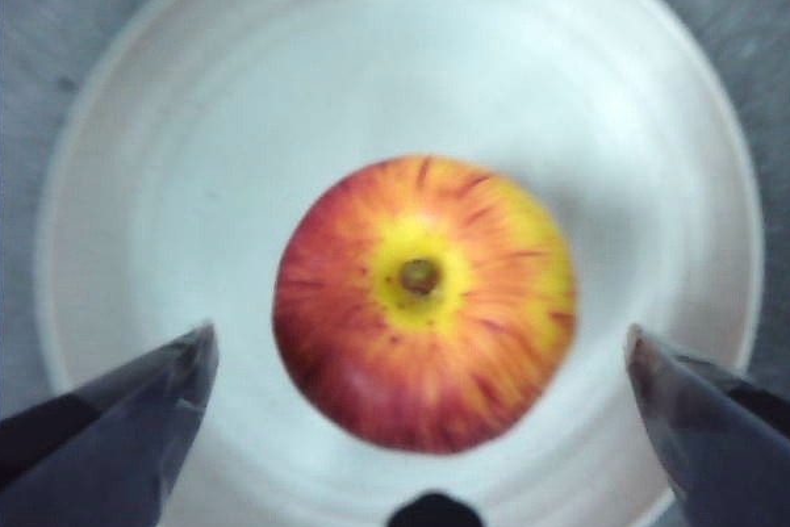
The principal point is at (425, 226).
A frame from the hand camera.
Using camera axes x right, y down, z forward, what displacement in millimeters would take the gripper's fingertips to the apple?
(-1, -11, -14)
